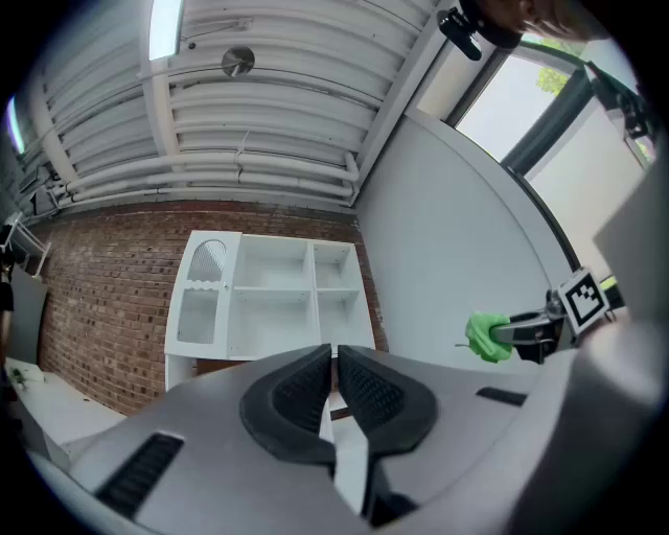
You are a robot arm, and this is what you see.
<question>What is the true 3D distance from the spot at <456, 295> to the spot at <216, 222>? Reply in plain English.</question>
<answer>Taking depth into account, the spot at <456, 295> and the spot at <216, 222> are 178.1cm apart.</answer>
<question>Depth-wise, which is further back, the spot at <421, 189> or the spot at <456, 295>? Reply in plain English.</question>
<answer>Ranking the spot at <421, 189> and the spot at <456, 295> by depth, the farther comes out as the spot at <421, 189>.</answer>
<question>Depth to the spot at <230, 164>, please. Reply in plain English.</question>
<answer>In this image, the depth of the spot at <230, 164> is roughly 102.9cm.</answer>
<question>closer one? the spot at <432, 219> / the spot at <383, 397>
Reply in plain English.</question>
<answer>In this photo, of the spot at <432, 219> and the spot at <383, 397>, the one closer to the camera is the spot at <383, 397>.</answer>
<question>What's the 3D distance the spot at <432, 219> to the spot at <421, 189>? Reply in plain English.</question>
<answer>The distance from the spot at <432, 219> to the spot at <421, 189> is 24.4cm.</answer>
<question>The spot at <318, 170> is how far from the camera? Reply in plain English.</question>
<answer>The z-distance from the camera to the spot at <318, 170> is 115.9cm.</answer>
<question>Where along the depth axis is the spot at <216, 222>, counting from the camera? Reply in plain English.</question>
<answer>The camera sees the spot at <216, 222> at a depth of 113.6cm.</answer>
